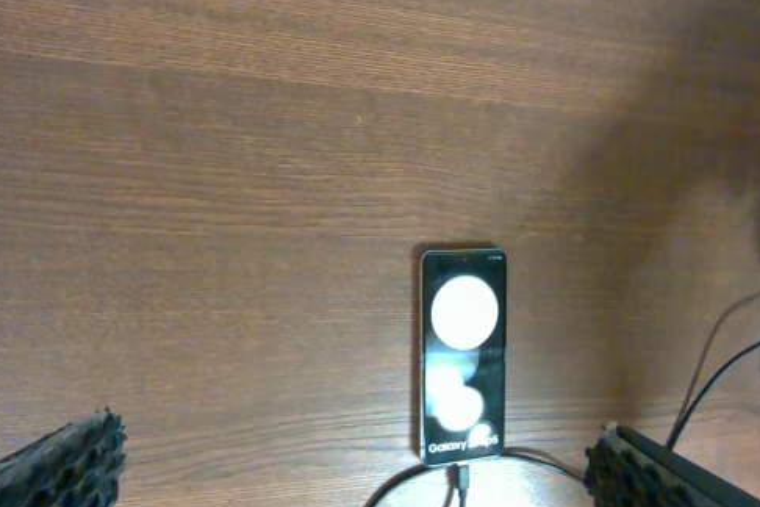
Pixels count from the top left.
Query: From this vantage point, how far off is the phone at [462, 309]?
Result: 38.4 cm.
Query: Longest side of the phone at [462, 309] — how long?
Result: 16.2 cm.
